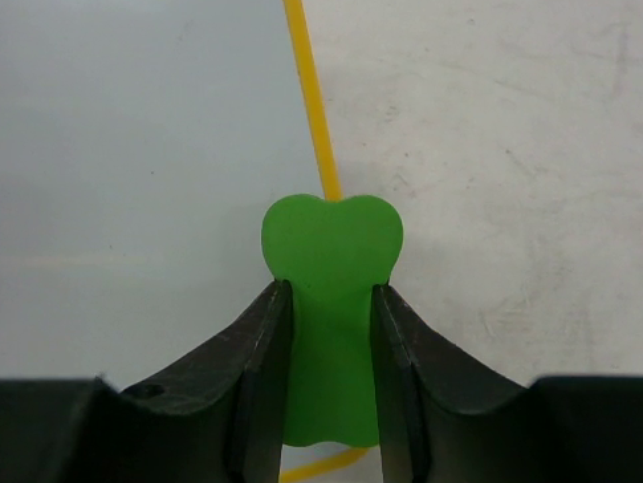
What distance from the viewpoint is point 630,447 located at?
3.1 centimetres

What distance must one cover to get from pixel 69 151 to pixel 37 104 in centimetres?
1.7

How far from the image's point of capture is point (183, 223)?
0.175 meters

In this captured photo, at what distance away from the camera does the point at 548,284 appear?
25.2cm

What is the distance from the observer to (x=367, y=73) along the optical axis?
0.307 metres

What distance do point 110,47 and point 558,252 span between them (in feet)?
0.719

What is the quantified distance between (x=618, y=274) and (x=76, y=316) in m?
0.241

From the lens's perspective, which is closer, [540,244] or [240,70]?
[240,70]

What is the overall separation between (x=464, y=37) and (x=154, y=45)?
220mm

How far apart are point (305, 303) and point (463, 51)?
0.236 m

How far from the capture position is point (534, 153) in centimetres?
28.3

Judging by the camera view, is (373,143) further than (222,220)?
Yes

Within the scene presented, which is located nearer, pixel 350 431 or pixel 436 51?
pixel 350 431

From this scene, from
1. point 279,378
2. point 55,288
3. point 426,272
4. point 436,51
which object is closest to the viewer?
point 279,378

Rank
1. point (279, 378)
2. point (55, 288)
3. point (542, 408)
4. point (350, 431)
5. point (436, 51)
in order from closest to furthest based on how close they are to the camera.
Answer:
point (542, 408) < point (279, 378) < point (350, 431) < point (55, 288) < point (436, 51)

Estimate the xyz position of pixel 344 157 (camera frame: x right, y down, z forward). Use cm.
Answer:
(1.2, -4.6, 28.3)

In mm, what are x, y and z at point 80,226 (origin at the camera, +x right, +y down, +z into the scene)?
(-78, -5, 169)

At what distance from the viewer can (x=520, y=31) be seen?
32.0 cm

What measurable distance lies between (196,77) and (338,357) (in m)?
0.099

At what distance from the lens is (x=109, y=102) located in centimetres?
16.5

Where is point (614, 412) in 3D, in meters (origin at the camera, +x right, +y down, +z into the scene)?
(0.018, 0.011, 0.032)

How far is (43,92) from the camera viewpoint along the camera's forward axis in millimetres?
161

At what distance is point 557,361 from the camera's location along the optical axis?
236mm
